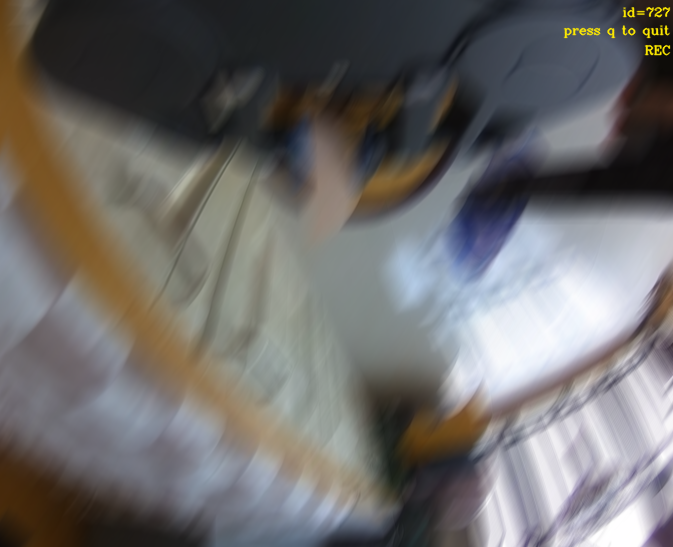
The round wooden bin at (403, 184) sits 39.8 cm from the camera.
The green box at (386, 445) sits 111.8 cm from the camera.
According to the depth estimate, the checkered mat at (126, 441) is 12.4 cm from the camera.
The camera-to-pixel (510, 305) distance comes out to 95.1 cm.
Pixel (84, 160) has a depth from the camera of 14.6 cm.
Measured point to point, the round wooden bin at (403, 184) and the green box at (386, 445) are 115.0 cm apart.
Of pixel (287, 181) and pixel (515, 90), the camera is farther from pixel (287, 181).
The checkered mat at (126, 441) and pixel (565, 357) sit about 193.3 cm from each other.
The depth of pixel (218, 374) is 20.2 cm.
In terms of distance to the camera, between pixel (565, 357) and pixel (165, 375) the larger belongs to pixel (565, 357).
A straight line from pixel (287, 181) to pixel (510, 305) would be 93.8 cm long.
